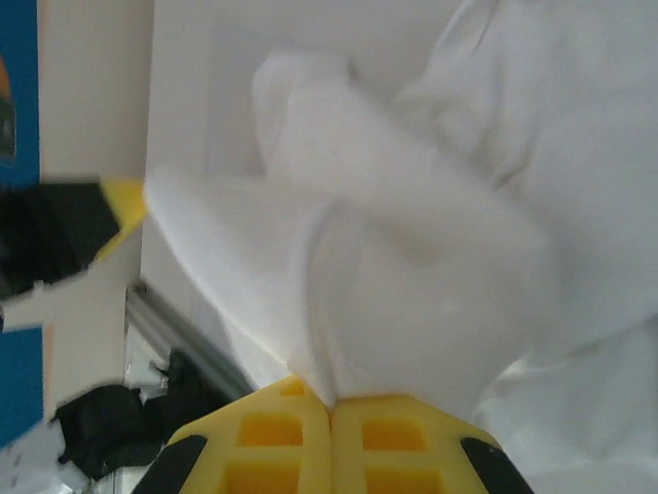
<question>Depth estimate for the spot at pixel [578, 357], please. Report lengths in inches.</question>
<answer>about 7.7 inches</answer>
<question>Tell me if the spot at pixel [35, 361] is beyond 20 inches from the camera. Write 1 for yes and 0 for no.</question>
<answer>1</answer>
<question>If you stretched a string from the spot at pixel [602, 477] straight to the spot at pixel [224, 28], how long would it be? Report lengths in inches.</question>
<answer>about 18.8 inches</answer>
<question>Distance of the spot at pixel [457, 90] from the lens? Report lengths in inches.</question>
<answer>about 9.3 inches</answer>
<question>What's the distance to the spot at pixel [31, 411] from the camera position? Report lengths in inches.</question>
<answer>about 25.5 inches</answer>
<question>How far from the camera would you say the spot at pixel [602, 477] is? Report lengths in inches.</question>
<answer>about 7.5 inches</answer>
